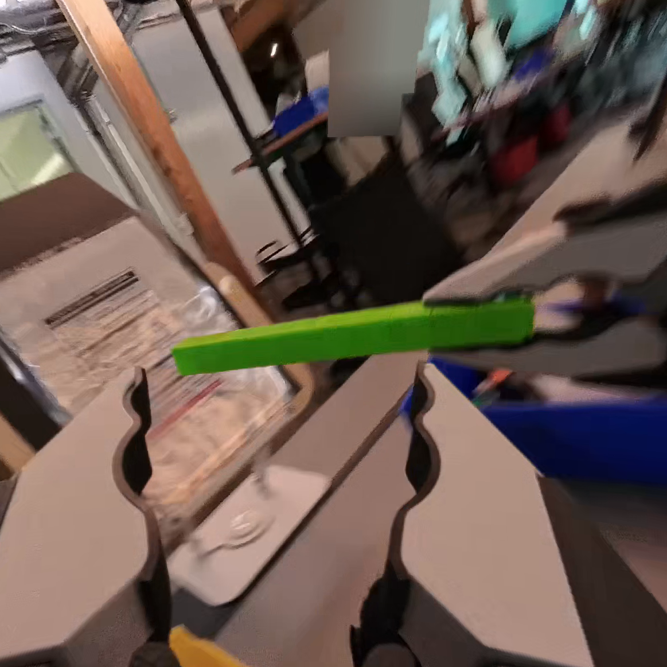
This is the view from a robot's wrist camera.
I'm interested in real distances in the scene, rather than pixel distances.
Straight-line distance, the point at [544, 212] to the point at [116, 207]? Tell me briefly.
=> Roughly 1.19 meters.
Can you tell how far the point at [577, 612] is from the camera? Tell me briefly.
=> Somewhere near 0.06 meters.
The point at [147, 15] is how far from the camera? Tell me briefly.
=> About 4.79 meters from the camera.
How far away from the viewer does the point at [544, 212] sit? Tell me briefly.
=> Looks like 1.42 meters.
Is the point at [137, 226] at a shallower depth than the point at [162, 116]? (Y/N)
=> Y
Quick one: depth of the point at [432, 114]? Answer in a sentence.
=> It's roughly 4.99 meters from the lens.
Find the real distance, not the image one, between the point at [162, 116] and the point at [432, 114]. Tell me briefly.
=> Just about 2.87 meters.
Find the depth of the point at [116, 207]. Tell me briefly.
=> Somewhere near 0.60 meters.
